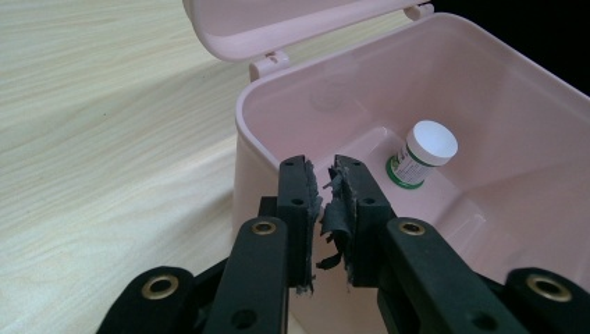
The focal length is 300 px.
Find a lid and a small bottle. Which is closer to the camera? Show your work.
Lid: at (244, 28), depth ≈ 13.7 cm
Small bottle: at (430, 146), depth ≈ 24.4 cm
Comparison: 13.7 < 24.4
Answer: lid
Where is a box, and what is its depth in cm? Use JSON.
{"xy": [503, 199], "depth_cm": 26.9}
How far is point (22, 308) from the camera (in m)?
0.175
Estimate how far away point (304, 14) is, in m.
0.169
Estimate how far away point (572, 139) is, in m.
0.215
